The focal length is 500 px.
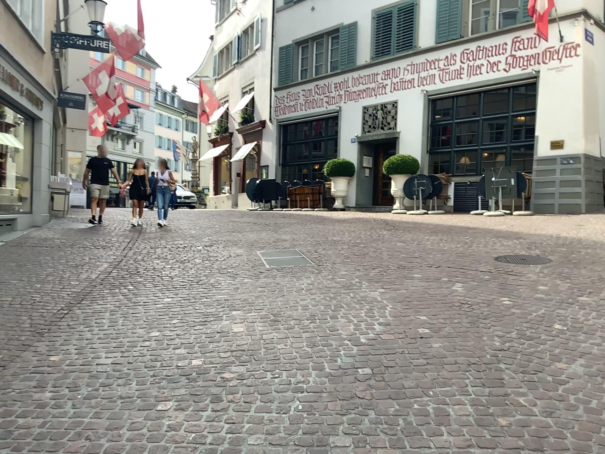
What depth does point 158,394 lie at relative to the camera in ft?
10.1

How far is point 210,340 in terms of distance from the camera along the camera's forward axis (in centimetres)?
400

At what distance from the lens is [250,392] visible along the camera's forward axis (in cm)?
309

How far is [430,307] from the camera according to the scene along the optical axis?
4789mm

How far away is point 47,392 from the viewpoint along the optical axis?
315 cm

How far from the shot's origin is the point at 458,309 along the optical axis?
470cm

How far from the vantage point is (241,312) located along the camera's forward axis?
4.75m

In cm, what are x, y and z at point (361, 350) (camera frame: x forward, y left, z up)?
(375, -48, -91)

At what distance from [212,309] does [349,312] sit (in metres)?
1.31

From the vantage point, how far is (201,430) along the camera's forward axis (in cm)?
266

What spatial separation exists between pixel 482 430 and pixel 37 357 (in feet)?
10.1

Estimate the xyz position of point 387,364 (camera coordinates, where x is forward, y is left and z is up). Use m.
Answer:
(3.47, -0.62, -0.94)

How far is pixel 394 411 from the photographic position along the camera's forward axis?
2.83 metres

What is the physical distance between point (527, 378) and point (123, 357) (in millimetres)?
2788

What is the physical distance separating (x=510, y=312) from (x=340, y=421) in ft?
8.28

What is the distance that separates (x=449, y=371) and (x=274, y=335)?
4.61 ft

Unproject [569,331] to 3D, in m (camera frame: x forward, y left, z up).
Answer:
(4.06, -2.19, -0.84)
